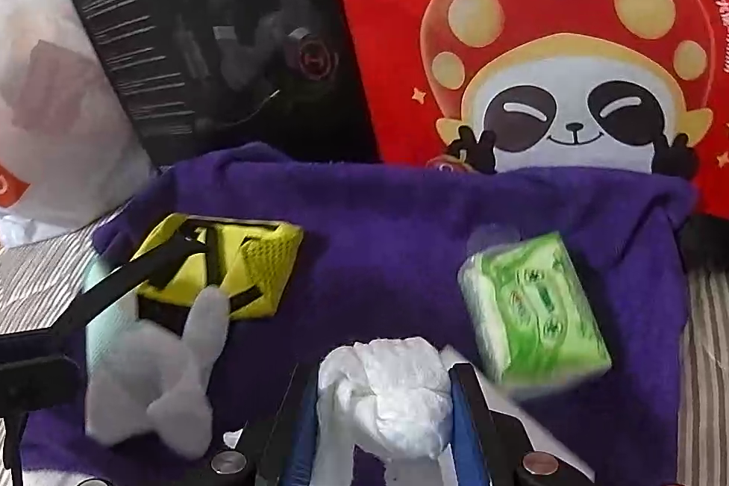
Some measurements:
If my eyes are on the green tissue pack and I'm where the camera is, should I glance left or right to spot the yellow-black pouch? Left
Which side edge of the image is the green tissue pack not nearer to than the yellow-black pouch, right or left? Left
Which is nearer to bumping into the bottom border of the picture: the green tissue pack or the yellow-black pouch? The green tissue pack
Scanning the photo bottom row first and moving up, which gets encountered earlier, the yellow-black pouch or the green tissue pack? The green tissue pack
